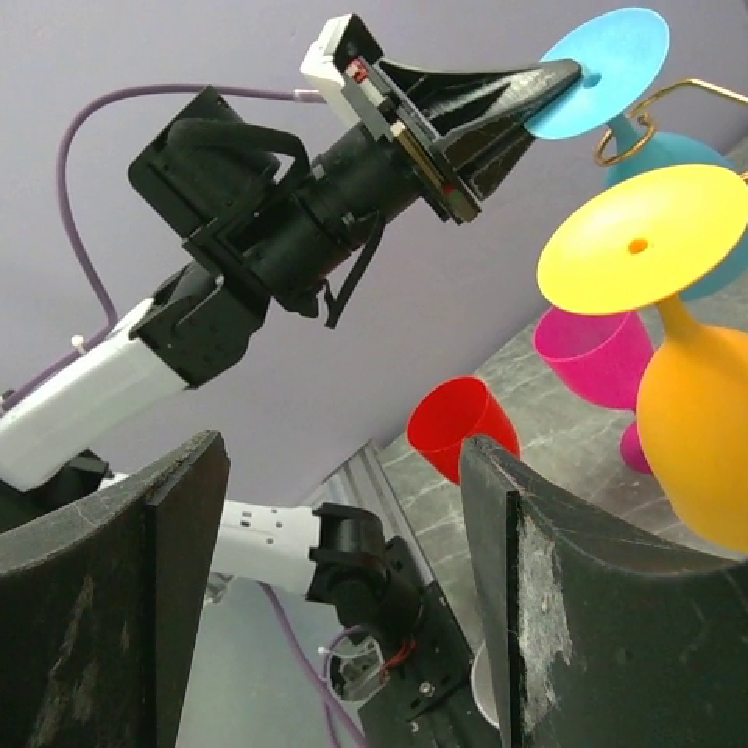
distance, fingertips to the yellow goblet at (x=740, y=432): 18.1 cm
